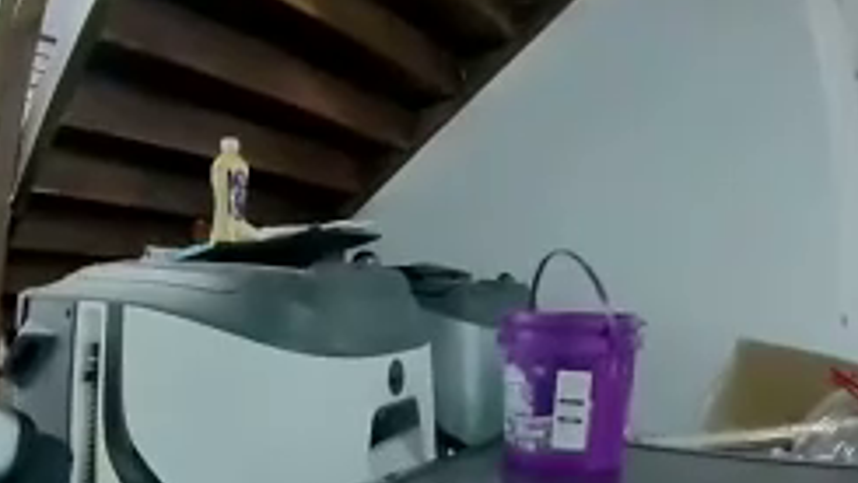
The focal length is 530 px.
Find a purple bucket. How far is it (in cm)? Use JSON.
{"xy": [569, 362], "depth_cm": 52.2}
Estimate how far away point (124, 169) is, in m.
1.609
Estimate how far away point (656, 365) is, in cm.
144.4
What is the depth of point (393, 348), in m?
0.771
